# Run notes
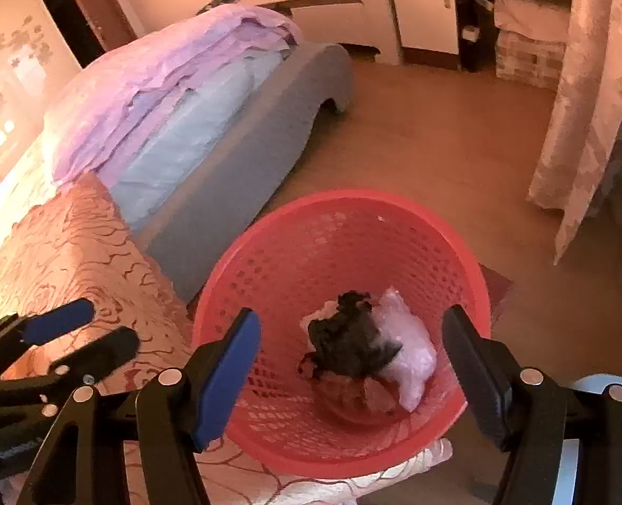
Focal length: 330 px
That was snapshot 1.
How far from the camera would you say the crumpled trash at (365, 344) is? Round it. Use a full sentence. Relative to the camera, the crumpled trash at (365, 344) sits at a depth of 26 centimeters.
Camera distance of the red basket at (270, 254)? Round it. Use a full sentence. The estimated depth of the red basket at (270, 254) from the camera is 27 centimeters.
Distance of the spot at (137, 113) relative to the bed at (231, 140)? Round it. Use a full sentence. The distance from the bed at (231, 140) to the spot at (137, 113) is 29 centimeters.
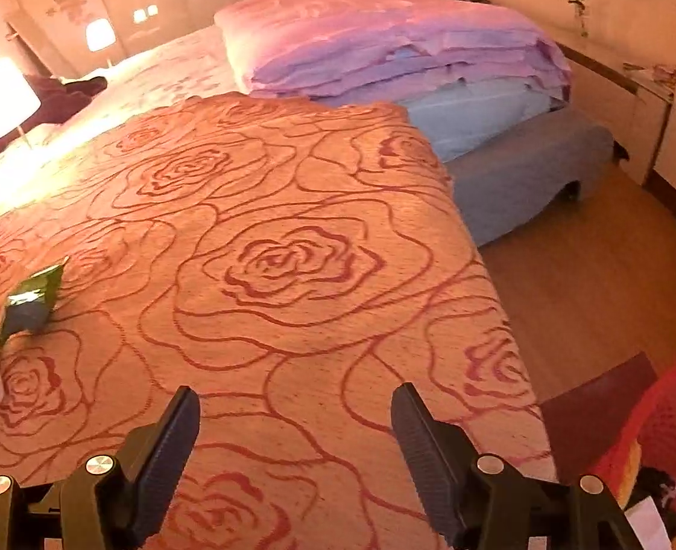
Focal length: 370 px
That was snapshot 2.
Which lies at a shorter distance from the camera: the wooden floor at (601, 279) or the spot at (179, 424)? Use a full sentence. From the camera's viewpoint, the closer of the wooden floor at (601, 279) and the spot at (179, 424) is the spot at (179, 424).
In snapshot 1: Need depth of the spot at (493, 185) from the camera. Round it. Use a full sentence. The camera sees the spot at (493, 185) at a depth of 82 centimeters.
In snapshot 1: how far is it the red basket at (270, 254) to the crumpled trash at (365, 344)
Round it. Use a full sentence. The real-world distance between the red basket at (270, 254) and the crumpled trash at (365, 344) is approximately 11 centimeters.
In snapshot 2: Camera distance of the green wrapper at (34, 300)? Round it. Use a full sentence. The distance from the camera to the green wrapper at (34, 300) comes out to 17 centimeters.
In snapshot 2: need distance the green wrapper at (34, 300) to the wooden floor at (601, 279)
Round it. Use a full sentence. The distance separating the green wrapper at (34, 300) and the wooden floor at (601, 279) is roughly 116 centimeters.
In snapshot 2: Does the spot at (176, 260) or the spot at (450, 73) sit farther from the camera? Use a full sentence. Of the spot at (176, 260) and the spot at (450, 73), the one farther from the camera is the spot at (450, 73).
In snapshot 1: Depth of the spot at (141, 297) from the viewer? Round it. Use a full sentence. The range from the camera to the spot at (141, 297) is 30 centimeters.
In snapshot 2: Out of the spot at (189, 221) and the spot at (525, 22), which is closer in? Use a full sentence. Of the spot at (189, 221) and the spot at (525, 22), the shallower in depth is the spot at (189, 221).
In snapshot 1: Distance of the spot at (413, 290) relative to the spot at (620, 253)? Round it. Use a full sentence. The distance from the spot at (620, 253) to the spot at (413, 290) is 76 centimeters.
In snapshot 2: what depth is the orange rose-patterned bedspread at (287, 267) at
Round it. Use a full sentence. Measured from the camera, the orange rose-patterned bedspread at (287, 267) is 19 centimeters away.
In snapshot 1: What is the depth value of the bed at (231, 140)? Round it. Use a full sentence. The distance from the camera to the bed at (231, 140) is 88 centimeters.
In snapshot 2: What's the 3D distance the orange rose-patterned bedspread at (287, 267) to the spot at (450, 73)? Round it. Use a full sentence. A straight line from the orange rose-patterned bedspread at (287, 267) to the spot at (450, 73) would be 75 centimeters long.
